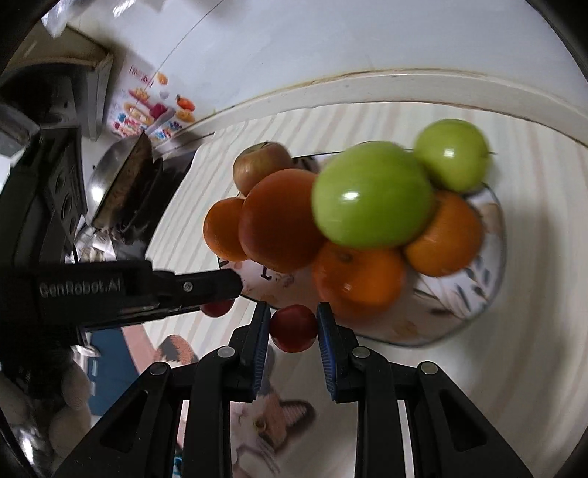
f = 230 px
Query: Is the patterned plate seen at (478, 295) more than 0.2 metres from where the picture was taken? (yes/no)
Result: no
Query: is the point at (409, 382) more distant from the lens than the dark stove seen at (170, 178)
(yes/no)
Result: no
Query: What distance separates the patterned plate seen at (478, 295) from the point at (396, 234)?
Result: 0.076 metres
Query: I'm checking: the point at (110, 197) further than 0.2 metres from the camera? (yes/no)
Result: yes
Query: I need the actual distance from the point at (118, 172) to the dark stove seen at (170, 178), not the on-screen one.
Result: 0.177 metres
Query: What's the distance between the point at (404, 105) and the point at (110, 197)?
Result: 0.576 metres
